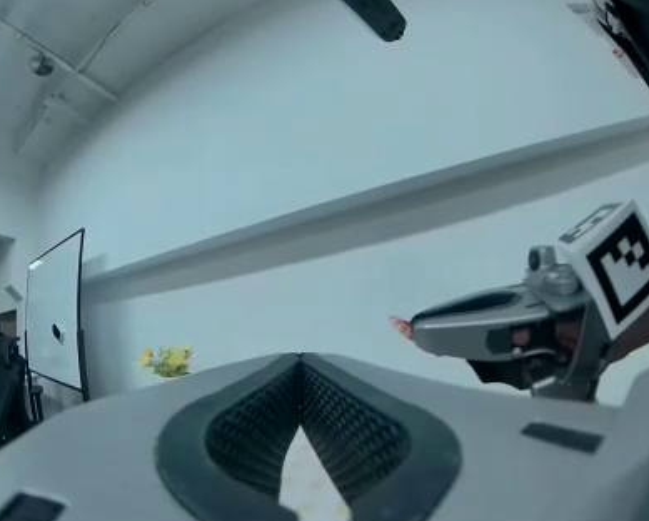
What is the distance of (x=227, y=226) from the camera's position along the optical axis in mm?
948

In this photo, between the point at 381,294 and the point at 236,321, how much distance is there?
0.63 metres

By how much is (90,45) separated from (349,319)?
2556mm

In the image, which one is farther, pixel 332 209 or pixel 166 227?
pixel 166 227

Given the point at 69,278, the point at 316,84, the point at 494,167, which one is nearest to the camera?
the point at 494,167

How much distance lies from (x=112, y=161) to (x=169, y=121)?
0.59 m

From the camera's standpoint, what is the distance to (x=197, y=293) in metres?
1.14

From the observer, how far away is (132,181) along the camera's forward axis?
1.19 metres

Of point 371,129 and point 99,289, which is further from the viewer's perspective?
point 99,289

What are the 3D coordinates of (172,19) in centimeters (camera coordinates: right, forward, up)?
(-99.7, 105.0, 161.8)

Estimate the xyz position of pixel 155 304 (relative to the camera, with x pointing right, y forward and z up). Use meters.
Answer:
(-0.915, 1.209, -0.267)

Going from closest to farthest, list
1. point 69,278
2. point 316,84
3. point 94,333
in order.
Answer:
point 316,84, point 69,278, point 94,333

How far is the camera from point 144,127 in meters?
1.24

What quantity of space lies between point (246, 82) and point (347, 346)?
131.9 centimetres

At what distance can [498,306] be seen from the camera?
0.20 metres

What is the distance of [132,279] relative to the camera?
1284 millimetres

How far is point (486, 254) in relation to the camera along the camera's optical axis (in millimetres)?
828

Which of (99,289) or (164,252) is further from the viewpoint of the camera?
(99,289)

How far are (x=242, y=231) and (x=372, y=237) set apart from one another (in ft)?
1.69

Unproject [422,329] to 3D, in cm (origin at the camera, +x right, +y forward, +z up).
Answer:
(7.7, 19.4, -5.5)

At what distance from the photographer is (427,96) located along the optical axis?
2.653 ft

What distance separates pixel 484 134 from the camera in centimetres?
74.4

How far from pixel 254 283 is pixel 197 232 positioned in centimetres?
32.9
